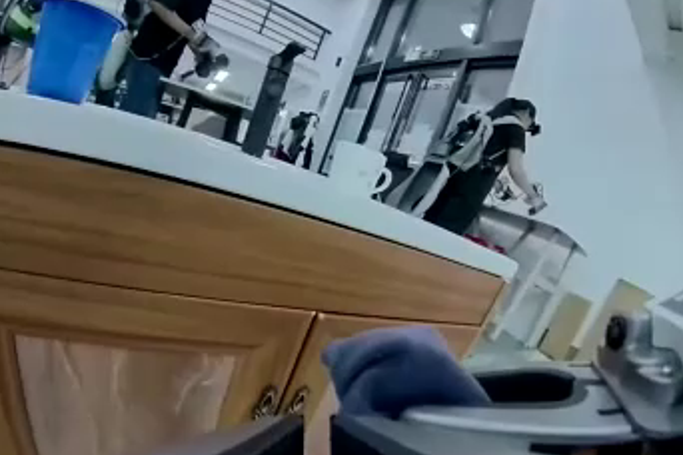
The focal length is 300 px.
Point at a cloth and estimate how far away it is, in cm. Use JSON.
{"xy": [394, 360], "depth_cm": 13.6}
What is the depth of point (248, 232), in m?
0.194
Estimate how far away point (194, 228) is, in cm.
17.8
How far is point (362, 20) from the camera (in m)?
4.447
